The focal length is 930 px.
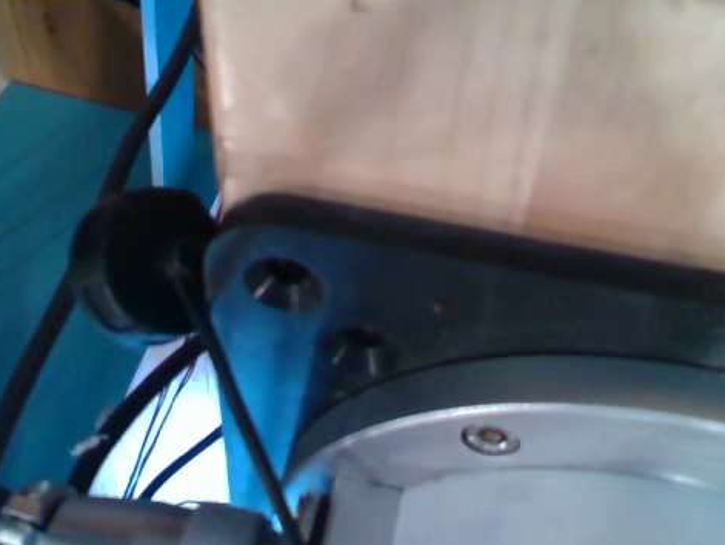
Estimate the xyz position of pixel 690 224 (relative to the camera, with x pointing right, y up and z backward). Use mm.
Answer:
(42, 6, -123)

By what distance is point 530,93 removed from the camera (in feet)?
0.37

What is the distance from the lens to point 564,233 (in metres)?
0.13

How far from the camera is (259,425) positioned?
0.558 feet

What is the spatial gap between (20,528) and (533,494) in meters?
0.09

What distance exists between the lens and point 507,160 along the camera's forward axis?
12.1 cm

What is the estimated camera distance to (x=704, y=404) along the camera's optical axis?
124 mm

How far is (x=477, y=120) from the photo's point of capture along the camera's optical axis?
11.7 centimetres

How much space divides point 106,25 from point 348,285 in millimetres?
1154

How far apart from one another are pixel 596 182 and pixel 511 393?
1.21 inches

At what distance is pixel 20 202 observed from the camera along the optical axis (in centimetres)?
118.3

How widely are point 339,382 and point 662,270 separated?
0.173ft

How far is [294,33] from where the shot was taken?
4.48 inches

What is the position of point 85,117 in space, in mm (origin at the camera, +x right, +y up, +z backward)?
(-383, 214, -1293)

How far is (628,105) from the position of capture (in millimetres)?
111

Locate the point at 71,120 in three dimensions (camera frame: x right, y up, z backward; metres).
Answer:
(-0.401, 0.209, -1.289)

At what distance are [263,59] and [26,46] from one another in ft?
4.16

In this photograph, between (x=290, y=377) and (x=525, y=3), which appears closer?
(x=525, y=3)

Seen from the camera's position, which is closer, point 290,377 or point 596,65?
point 596,65

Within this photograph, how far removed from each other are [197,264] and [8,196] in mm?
1129
